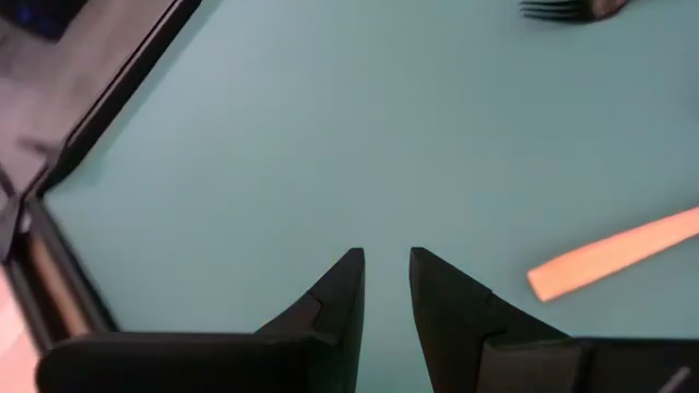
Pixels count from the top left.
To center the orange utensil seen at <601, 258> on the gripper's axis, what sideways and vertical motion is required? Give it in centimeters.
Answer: The gripper should go 13.7 cm to the right and 4.8 cm down.
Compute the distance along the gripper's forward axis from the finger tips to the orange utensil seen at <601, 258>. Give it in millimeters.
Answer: About 87 mm.
